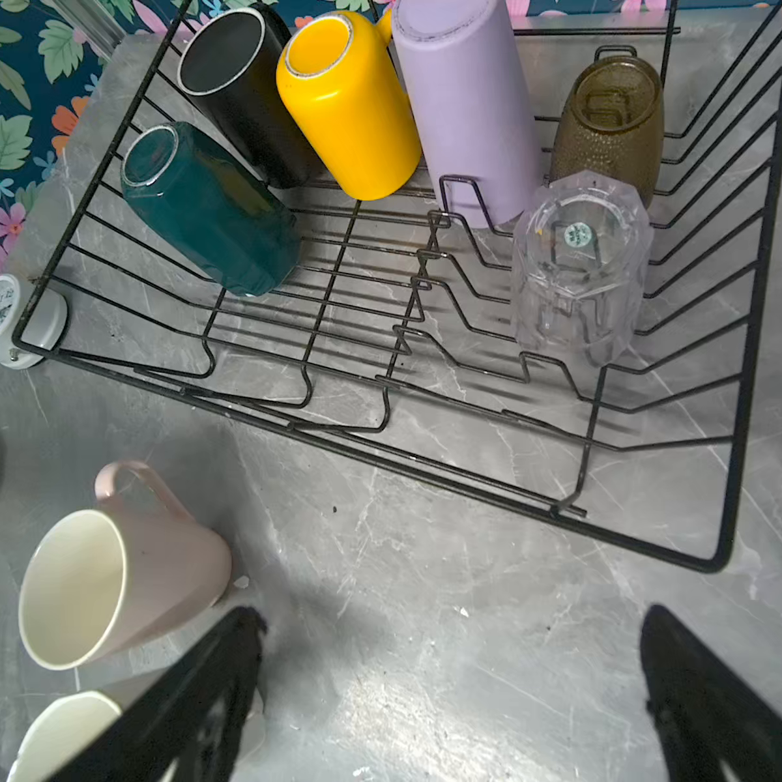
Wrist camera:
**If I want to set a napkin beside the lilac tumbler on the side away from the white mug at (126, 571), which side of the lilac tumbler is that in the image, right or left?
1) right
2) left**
1)

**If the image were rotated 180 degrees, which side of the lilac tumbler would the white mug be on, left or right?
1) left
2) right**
2)

